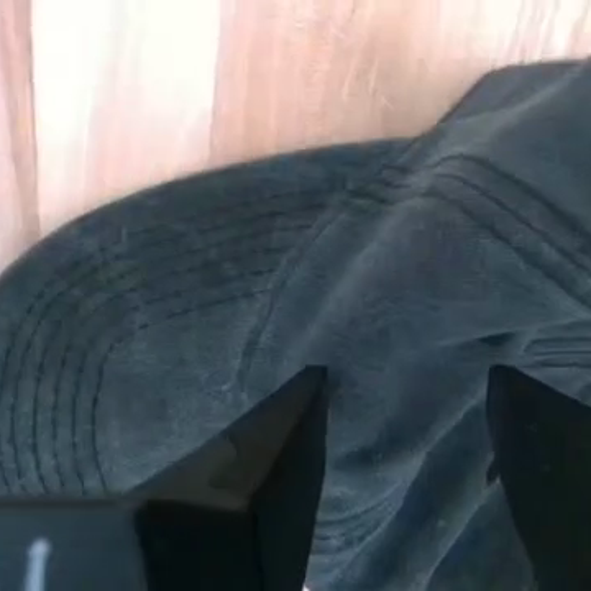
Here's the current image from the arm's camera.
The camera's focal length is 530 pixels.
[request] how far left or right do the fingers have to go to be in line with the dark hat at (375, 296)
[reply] left: 7 millimetres
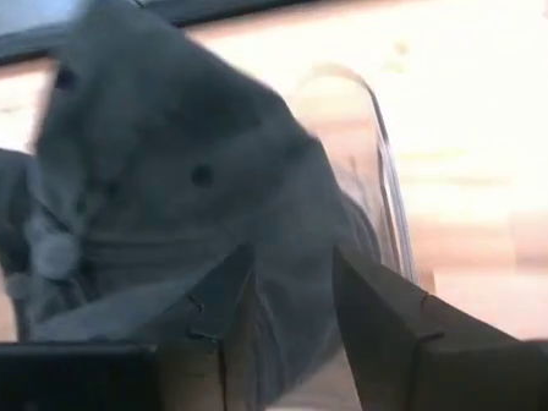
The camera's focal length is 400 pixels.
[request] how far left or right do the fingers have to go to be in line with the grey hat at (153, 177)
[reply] left: 64 millimetres
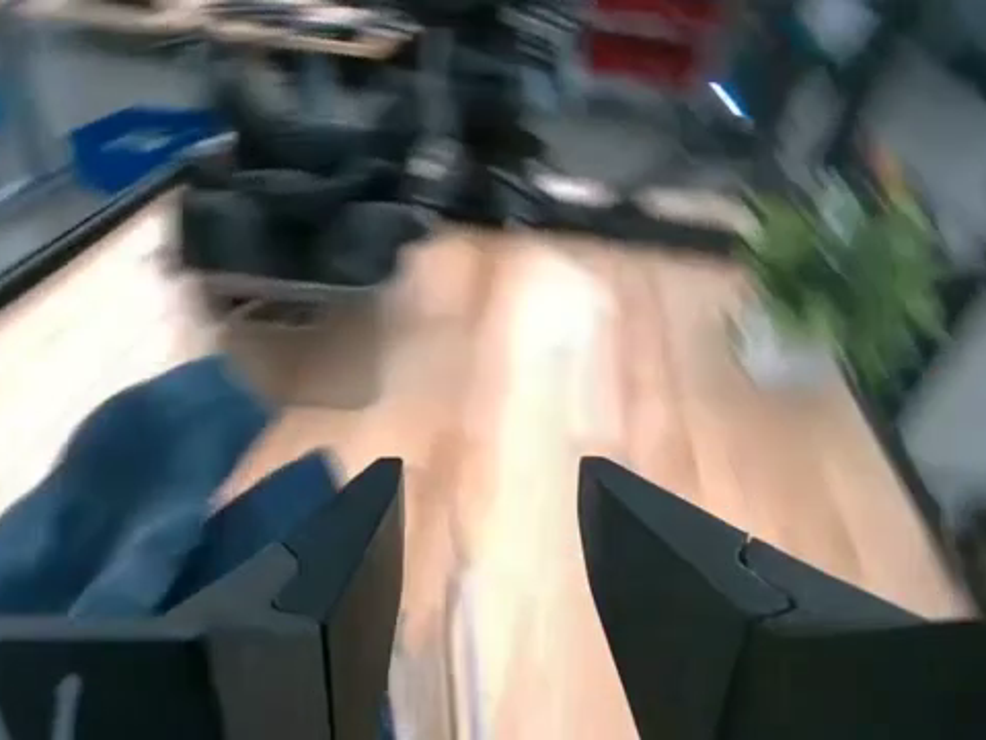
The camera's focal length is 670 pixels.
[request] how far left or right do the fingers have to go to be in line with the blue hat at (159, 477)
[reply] left: 110 millimetres
